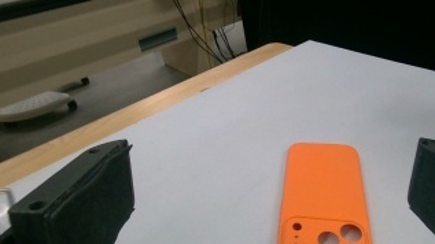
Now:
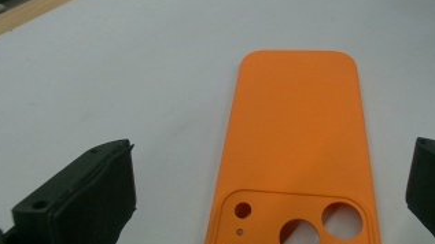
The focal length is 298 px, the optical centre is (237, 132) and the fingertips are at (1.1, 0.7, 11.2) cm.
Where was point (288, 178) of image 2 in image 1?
[321, 211]
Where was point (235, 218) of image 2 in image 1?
[293, 230]
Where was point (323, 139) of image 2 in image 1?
[339, 192]
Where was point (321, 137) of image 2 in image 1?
[338, 191]
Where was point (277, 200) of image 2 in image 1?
[315, 222]
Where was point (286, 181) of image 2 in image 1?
[319, 212]
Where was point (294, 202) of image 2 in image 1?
[324, 223]
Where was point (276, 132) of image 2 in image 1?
[312, 187]
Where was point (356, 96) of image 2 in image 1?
[357, 169]
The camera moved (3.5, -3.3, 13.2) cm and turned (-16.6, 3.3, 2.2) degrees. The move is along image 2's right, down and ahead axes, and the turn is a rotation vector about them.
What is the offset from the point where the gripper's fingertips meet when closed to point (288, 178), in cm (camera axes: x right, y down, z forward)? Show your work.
Same point in image 1: (321, 211)
Lens distortion: small
With the camera's turn undone = (321, 211) rotated by (16.6, -3.3, -2.2) degrees = (302, 120)
Disparity in y = 120 - 178 = -58 px
Pixels from centre = 120 - 132 = -12 px
Depth = (focal length × move down - pixels from centre × move ahead) / disparity = (298 × (-3.3) - (-12) × 13.2) / (-58) = (-983.4 - (-158.4)) / (-58) = -825 / (-58) = 14.2 cm
Right of the camera = (x - centre x) × depth / focal length = (288 - 237) × 14.2 / 298 = 2.4 cm
Down from the camera = (y - centre y) × depth / focal length = (178 - 132) × 14.2 / 298 = 2.2 cm
From the fingertips = (right, down, depth) - fingertips = (2.4, 2.2, 14.2) - (1.1, 0.7, 11.2) = (1.3, 1.5, 3.0) cm
Would the fingertips close on that exact spot? no
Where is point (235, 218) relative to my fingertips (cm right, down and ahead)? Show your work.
Same point in image 1: (293, 230)
Lens distortion: small
With the camera's turn undone = (293, 230) rotated by (16.6, -3.3, -2.2) degrees = (275, 138)
Disparity in y = 138 - 218 = -80 px
Pixels from centre = 138 - 132 = 6 px
Depth = (focal length × move down - pixels from centre × move ahead) / disparity = (298 × (-3.3) - 6 × 13.2) / (-80) = (-983.4 - 79.2) / (-80) = -1062.6 / (-80) = 13.3 cm
Right of the camera = (x - centre x) × depth / focal length = (235 - 237) × 13.3 / 298 = -0.1 cm
Down from the camera = (y - centre y) × depth / focal length = (218 - 132) × 13.3 / 298 = 3.8 cm
From the fingertips = (right, down, depth) - fingertips = (-0.1, 3.8, 13.3) - (1.1, 0.7, 11.2) = (-1.2, 3.1, 2.1) cm
Would the fingertips close on that exact spot? no
